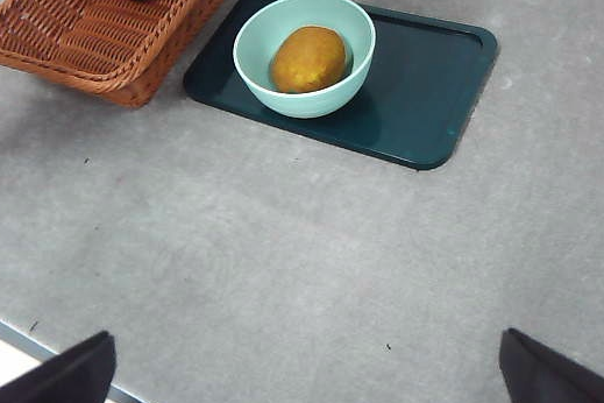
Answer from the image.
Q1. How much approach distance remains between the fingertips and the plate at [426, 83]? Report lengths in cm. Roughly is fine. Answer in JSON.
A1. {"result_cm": 38}

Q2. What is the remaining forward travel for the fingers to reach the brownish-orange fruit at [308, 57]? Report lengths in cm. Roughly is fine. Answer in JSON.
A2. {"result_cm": 36}

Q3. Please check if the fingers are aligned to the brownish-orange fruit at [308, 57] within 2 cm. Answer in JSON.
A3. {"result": false}

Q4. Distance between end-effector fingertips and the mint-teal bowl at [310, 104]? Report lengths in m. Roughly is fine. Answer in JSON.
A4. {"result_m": 0.32}

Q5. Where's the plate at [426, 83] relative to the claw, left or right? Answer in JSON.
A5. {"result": "right"}

